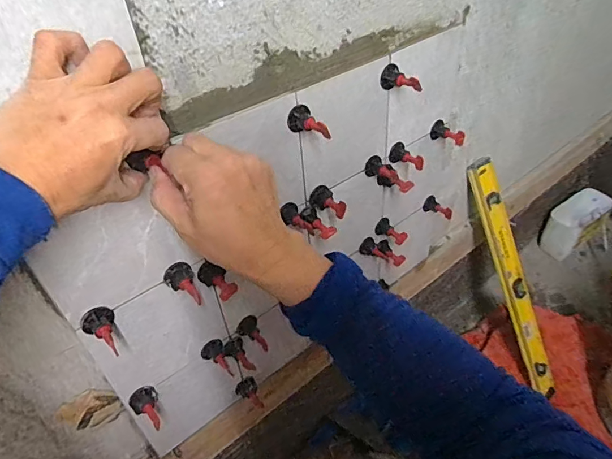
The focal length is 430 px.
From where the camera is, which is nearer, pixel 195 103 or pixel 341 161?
pixel 195 103

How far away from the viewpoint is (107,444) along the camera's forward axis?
0.568 meters

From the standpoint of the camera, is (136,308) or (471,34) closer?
(136,308)

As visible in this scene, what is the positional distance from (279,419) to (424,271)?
449 millimetres

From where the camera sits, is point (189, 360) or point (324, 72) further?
point (189, 360)

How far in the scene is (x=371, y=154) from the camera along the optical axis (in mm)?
609

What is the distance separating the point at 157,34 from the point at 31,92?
0.401 feet

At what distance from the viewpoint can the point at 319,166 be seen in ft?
1.808

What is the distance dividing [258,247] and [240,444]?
741 millimetres

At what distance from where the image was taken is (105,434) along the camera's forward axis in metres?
0.558

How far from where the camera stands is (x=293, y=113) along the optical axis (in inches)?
18.83

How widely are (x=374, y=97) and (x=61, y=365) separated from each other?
481 millimetres

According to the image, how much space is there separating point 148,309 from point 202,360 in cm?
13.6

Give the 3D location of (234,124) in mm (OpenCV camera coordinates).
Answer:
(-73, -107, 440)

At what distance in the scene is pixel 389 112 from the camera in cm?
59.4

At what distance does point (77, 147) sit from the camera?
0.928ft

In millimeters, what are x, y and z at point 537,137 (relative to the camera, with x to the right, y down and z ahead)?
(536, -214, 1006)

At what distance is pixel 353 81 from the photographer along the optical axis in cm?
52.1

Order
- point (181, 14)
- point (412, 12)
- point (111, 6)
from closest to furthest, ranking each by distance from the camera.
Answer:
point (111, 6) < point (181, 14) < point (412, 12)

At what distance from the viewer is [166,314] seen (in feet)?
1.641

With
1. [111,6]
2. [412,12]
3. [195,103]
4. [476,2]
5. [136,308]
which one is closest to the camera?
[111,6]

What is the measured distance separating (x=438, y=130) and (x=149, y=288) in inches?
18.90

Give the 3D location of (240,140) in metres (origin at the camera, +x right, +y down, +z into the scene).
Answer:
(-0.068, -0.093, 0.452)
